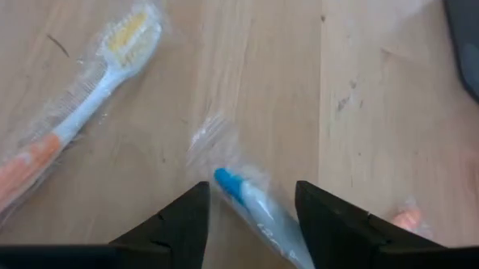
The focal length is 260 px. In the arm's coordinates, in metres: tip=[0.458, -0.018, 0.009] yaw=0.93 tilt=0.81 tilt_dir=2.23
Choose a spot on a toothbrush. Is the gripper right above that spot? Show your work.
Toothbrush: at (132, 39)
Going straight down, the gripper lands at: (251, 191)
Gap right in the picture ≈ -0.057 m
Gap up in the picture ≈ 0.066 m
Picture right, in the arm's axes = (cos(yaw), sin(yaw)) = (cos(0.93), sin(0.93)) = (0.598, 0.802)
Picture up, in the arm's axes = (-sin(yaw), cos(yaw)) = (-0.802, 0.598)
Move = gap right * picture right + gap up * picture up = -0.057 * (0.598, 0.802) + 0.066 * (-0.802, 0.598) = (-0.087, -0.006) m
New position = tip + move = (0.458, -0.018) + (-0.087, -0.006) = (0.371, -0.024) m
Length of the move = sqrt((-0.087)^2 + (-0.006)^2) = 0.087 m
Lined up (within 0.02 m)? 0.087 >= 0.02, so no
